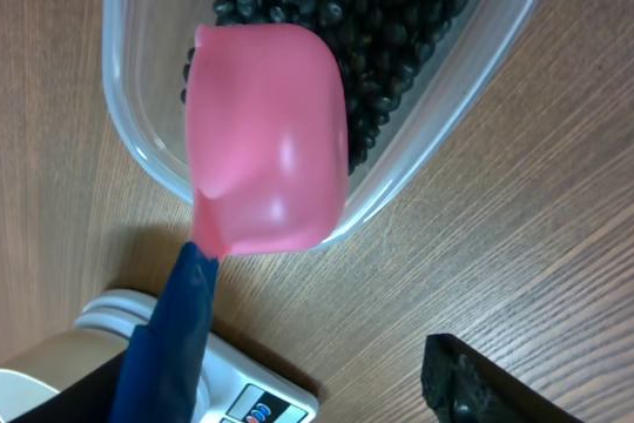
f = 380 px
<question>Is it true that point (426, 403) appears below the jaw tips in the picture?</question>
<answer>Yes.</answer>
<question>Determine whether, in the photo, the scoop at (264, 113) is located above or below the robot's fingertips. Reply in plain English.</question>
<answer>In the photo, the scoop at (264, 113) is above the robot's fingertips.</answer>
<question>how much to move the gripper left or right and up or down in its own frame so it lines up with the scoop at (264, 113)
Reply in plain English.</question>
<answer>The gripper should go 0.4 inches to the left and 2.1 inches up.</answer>
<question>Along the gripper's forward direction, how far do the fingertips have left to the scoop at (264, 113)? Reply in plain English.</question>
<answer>Roughly 1.1 inches ahead of the tips.</answer>
